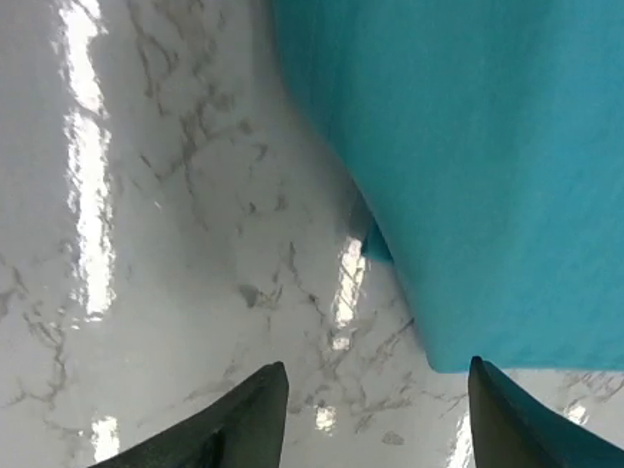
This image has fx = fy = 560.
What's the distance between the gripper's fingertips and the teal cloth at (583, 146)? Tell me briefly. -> Right now, the teal cloth at (583, 146) is 103mm from the gripper tips.
